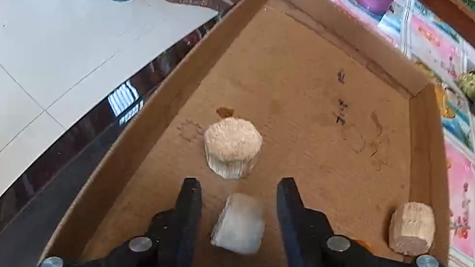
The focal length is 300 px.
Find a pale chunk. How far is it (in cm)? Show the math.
Position in the image: (239, 224)
Edge pixels: (218, 216), (264, 231)
Span in the image = √((264 − 218)² + (231 − 216)²) = 48 px
True span ≈ 2.2 cm
Depth = focal length × true span / span in the image = 300 × 2.2 / 48 = 13.8 cm
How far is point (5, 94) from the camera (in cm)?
90.8
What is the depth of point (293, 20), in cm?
29.0
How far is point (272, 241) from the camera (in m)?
0.153
